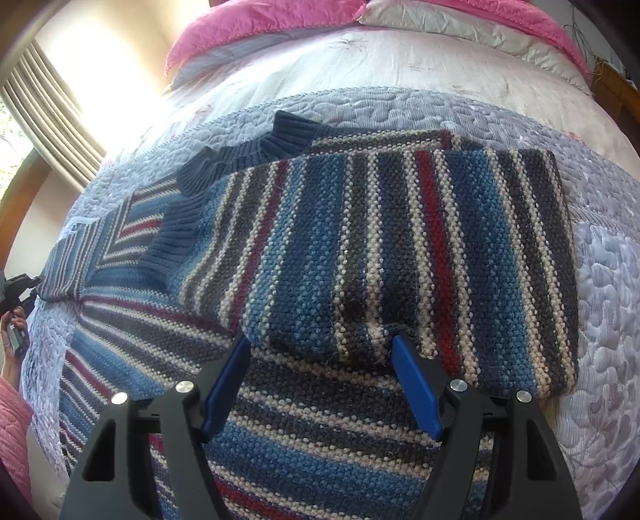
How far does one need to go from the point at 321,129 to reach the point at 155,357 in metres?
0.239

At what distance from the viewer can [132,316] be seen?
0.183 metres

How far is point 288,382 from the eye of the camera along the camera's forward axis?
0.408 ft

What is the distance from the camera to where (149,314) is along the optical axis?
176 mm

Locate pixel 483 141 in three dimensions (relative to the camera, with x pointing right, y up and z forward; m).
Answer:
(0.146, 0.117, 0.159)

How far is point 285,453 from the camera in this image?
0.343 ft

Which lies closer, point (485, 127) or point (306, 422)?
point (306, 422)

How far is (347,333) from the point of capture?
12.0cm

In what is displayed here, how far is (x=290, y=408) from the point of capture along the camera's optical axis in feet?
0.384

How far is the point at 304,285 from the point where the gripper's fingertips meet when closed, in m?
0.031

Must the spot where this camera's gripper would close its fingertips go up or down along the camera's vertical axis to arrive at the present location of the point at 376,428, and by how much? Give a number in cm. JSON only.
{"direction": "down", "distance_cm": 4.2}

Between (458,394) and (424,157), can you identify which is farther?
(424,157)

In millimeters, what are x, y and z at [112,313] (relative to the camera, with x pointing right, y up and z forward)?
(-232, -46, 198)

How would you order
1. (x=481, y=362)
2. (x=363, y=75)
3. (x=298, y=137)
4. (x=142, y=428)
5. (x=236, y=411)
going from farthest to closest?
(x=363, y=75) → (x=298, y=137) → (x=236, y=411) → (x=481, y=362) → (x=142, y=428)

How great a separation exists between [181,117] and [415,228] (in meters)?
0.496

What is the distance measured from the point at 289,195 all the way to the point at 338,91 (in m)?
0.181

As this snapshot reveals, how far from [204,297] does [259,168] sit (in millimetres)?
118

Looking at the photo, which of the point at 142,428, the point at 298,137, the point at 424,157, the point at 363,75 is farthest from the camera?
the point at 363,75

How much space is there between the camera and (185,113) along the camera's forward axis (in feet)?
1.195

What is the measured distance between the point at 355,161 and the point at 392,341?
0.420 feet

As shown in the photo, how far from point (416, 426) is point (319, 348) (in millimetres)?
66

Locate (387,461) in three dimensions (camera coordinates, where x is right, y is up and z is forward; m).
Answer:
(0.034, -0.095, 0.092)

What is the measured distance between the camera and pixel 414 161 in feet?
0.495

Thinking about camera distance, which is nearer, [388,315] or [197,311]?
[388,315]

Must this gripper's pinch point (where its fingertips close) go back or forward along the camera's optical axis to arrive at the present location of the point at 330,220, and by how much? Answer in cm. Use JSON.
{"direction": "forward", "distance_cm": 2.6}

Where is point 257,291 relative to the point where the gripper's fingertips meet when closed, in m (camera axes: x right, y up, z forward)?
(-0.039, 0.025, 0.014)

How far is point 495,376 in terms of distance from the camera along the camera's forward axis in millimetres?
93
